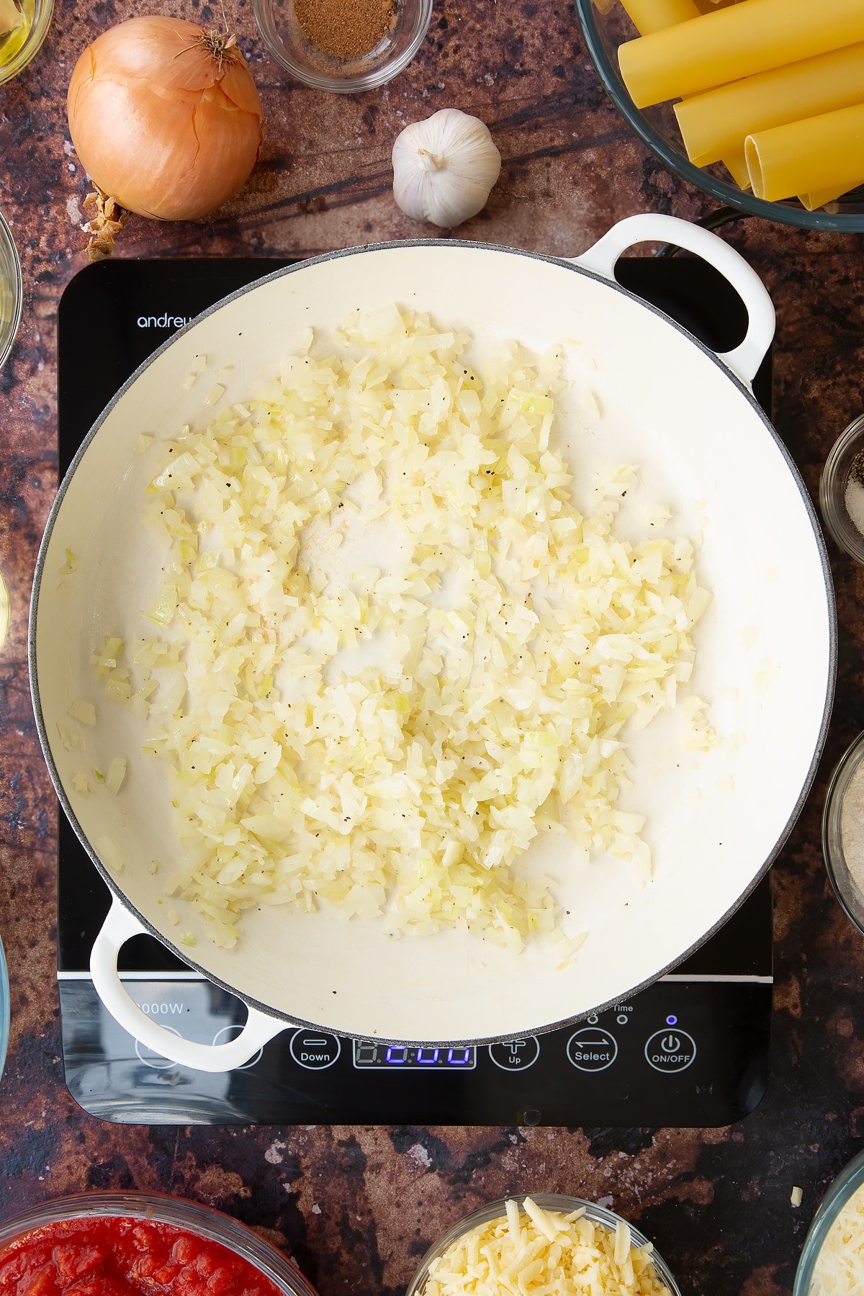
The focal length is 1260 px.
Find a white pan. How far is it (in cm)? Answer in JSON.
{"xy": [671, 780], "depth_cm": 51.7}
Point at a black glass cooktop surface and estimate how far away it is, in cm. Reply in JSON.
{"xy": [369, 1080], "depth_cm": 51.7}
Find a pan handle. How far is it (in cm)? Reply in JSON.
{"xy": [710, 254], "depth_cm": 47.2}
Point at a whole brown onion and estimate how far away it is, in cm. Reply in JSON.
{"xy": [166, 116], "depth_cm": 47.5}
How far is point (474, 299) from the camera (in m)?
0.509
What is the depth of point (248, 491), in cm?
50.8
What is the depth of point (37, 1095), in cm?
53.4
